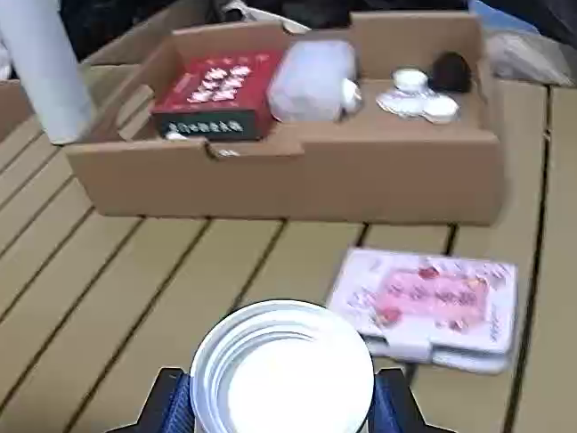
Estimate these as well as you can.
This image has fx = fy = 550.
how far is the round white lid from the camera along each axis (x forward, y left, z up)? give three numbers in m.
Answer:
(0.117, 0.000, -0.034)
